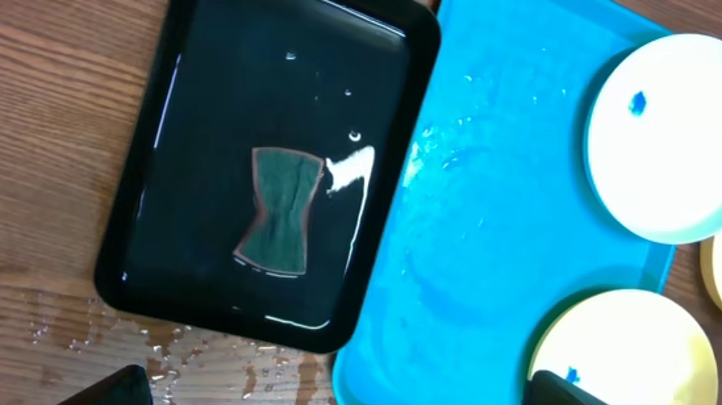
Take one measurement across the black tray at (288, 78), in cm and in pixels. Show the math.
Real span ≈ 19.2 cm
Edge pixels: (139, 119), (393, 190)
Apparent span = sqrt((393 - 139)^2 + (190 - 119)^2) = 264 px
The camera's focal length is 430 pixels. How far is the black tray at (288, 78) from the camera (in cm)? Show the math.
Distance = focal length * real span / apparent span = 430 * 19.2 / 264 = 31.3 cm
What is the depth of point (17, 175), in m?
0.299
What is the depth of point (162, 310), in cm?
32.2
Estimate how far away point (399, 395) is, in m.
0.378
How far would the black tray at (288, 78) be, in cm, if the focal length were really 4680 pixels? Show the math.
Distance = focal length * real span / apparent span = 4680 * 19.2 / 264 = 340.4 cm
